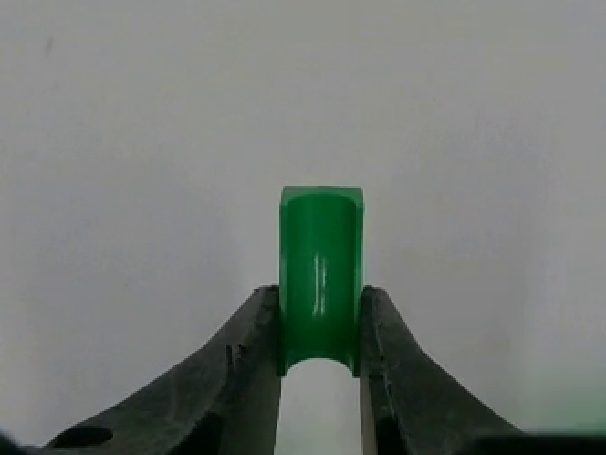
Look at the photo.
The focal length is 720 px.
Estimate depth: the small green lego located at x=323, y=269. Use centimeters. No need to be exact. 14cm from the camera.
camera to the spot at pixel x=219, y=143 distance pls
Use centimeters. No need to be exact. I'd estimate 31cm.
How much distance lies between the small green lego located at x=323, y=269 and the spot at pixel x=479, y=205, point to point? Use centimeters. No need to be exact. I'd say 22cm.
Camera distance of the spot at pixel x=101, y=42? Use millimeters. About 294mm.
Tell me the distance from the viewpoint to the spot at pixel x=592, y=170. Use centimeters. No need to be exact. Around 34cm.
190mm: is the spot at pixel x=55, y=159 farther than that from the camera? yes
